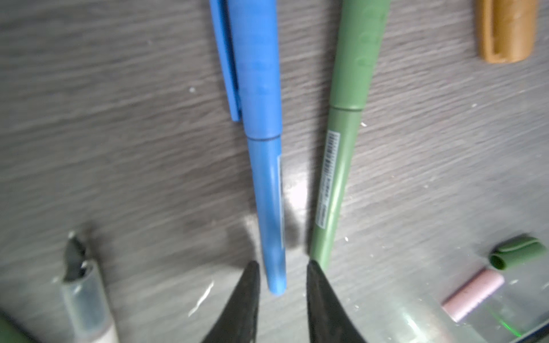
**Question:** In a photo editor, should I drag the green pen near (335, 177) right or left to bring it horizontally closer to the orange-brown cap near (507, 33)?
a: left
b: right
**Answer:** b

**Question:** If I stand where the camera is, which way do I move my hand to go from the green pen near (335, 177) to the orange-brown cap near (507, 33), right or left?
a: left
b: right
**Answer:** b

